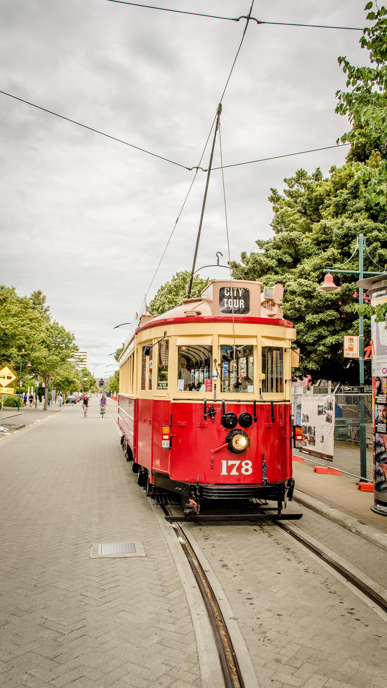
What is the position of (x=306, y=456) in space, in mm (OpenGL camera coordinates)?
(3321, -3317, -13297)

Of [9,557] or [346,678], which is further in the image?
[9,557]

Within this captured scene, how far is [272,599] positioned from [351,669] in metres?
1.12

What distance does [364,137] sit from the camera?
215 inches

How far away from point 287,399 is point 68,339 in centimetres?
4175

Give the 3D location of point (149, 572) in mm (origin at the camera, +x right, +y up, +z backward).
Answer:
(-475, -2436, -4824)

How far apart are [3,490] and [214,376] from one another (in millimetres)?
5358

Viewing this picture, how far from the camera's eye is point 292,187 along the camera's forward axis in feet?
78.5

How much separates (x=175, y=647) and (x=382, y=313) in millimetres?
4039

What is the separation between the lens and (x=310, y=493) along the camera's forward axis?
28.0 feet

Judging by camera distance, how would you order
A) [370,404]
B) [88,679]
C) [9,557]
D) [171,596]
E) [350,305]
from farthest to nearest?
[350,305] → [370,404] → [9,557] → [171,596] → [88,679]

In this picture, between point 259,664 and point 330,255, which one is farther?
point 330,255

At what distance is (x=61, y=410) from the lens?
156 feet

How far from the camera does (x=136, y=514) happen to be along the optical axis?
725 centimetres

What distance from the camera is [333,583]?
4.64 metres

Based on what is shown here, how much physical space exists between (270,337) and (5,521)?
4.76m

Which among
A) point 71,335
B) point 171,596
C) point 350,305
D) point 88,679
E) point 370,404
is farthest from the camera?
point 71,335

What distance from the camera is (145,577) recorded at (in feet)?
15.3

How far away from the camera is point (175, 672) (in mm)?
3076

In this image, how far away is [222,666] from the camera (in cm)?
316

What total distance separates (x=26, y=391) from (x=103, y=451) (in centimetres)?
5730

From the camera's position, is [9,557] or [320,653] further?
[9,557]

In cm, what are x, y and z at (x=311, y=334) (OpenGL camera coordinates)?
(412, 33, -1583)
